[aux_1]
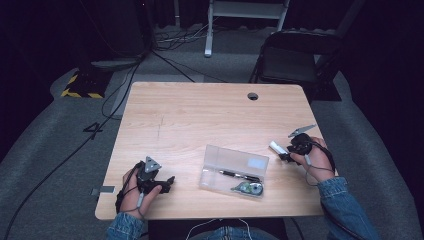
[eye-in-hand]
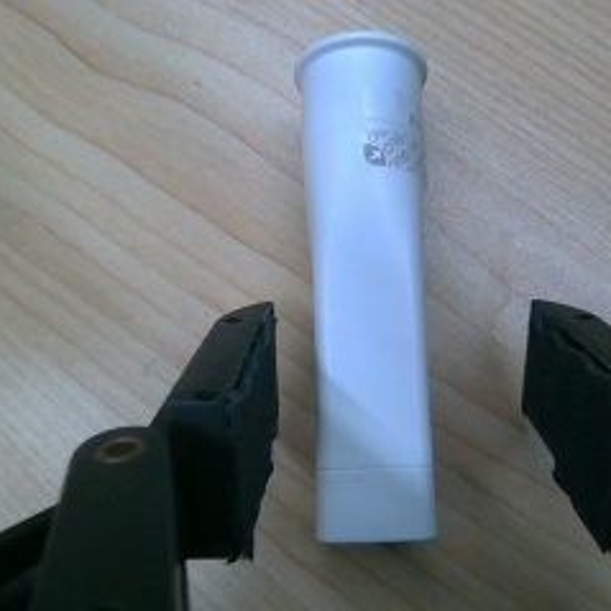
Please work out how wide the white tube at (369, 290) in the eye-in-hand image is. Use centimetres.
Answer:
1.9
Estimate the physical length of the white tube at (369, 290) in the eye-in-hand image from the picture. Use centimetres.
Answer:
8.7
